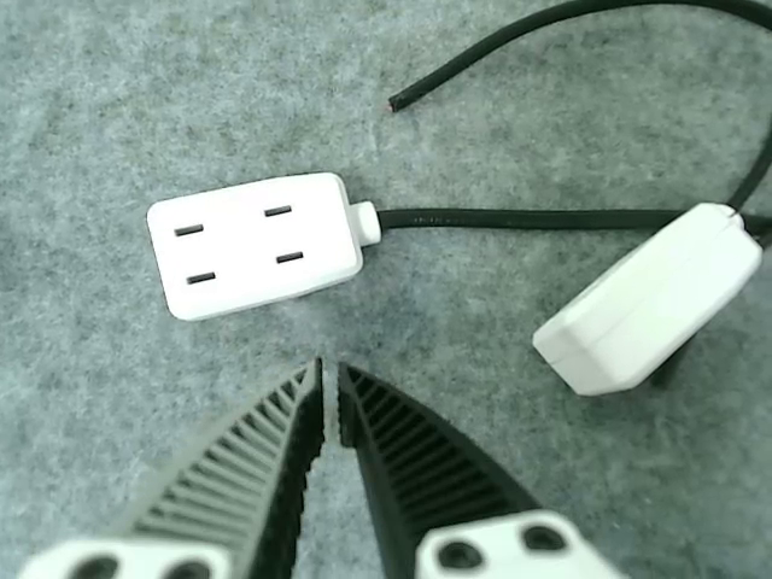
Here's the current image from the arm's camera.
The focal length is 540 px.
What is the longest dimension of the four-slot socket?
56 mm, roughly.

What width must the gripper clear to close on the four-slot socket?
30 mm wide.

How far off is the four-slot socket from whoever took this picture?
It's roughly 135 mm from the lens.

